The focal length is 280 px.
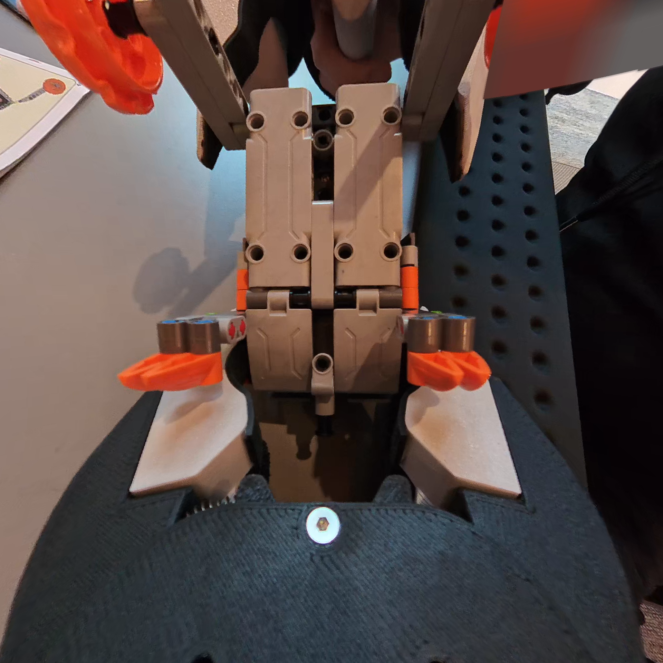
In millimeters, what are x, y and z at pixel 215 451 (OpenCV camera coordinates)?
(-28, 29, 67)

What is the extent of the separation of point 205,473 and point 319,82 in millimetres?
223

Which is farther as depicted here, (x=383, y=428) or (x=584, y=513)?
(x=383, y=428)

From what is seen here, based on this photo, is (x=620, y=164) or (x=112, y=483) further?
(x=620, y=164)

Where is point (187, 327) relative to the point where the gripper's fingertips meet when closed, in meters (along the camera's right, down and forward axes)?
(-0.035, 0.013, -0.084)

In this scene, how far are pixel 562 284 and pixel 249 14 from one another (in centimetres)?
21.1

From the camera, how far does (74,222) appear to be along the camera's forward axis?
160 mm

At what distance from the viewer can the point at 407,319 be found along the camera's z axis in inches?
3.10

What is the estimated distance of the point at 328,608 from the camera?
0.041 m

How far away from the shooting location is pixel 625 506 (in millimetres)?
237

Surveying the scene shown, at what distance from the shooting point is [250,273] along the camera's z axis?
10.0cm

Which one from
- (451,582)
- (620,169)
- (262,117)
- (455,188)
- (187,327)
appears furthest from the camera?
(620,169)

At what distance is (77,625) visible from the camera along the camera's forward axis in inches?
1.57

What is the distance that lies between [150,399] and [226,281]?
0.314 feet

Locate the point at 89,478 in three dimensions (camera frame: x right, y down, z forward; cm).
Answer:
(-5.4, 3.3, 6.2)

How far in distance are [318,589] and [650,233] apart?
282 mm

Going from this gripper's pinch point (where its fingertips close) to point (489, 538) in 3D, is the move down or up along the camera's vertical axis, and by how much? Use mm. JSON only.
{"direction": "down", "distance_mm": 53}

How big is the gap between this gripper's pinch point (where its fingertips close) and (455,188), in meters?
0.121

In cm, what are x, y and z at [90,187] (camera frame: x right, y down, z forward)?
(-14.6, -8.7, 16.9)

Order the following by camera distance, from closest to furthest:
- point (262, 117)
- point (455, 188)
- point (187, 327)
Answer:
point (187, 327) → point (262, 117) → point (455, 188)

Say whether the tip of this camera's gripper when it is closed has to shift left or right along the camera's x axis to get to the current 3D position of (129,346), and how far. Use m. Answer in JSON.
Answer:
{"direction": "left", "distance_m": 0.103}

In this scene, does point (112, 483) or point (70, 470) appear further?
point (70, 470)

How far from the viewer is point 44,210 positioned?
0.159 meters

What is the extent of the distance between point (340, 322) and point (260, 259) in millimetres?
38

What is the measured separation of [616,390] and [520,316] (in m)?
0.126

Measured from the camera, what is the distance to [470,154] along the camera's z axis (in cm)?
10.8

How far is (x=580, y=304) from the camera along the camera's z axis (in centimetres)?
22.1
